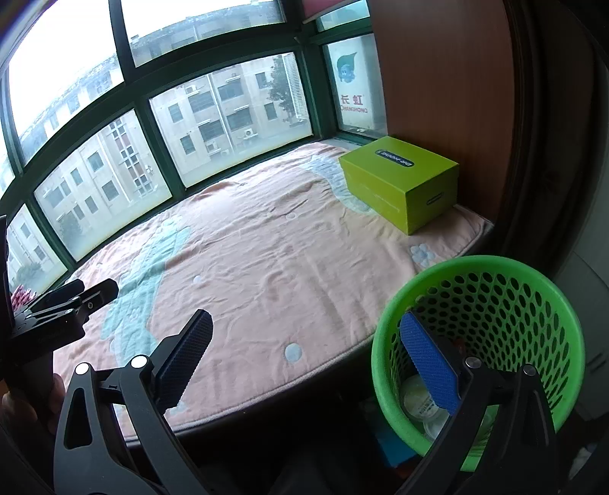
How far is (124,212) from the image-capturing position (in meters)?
0.69

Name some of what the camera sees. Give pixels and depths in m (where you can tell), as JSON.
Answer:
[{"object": "brown wooden panel", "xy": [438, 76], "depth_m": 0.279}, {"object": "green perforated plastic wastebasket", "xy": [533, 301]}]

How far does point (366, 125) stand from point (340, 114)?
0.712ft

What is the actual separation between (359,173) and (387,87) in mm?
218

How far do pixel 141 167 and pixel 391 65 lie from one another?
2.689ft

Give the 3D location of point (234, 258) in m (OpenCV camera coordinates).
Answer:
(-0.137, 0.023, 0.432)

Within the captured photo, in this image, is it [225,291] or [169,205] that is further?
[169,205]

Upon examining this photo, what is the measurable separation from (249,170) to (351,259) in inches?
22.82

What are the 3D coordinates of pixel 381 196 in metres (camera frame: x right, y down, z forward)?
(0.130, -0.085, 0.385)

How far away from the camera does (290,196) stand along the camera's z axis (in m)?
0.56

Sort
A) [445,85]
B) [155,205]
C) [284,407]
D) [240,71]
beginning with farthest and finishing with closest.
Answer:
1. [155,205]
2. [240,71]
3. [445,85]
4. [284,407]

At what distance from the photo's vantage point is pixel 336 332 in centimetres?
27.2

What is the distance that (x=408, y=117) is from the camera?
39.9 centimetres

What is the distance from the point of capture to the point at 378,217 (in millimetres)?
422

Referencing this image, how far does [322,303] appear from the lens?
31.0 cm

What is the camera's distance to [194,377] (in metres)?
0.26

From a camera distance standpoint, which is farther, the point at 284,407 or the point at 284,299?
the point at 284,299

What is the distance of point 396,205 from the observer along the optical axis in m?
0.35
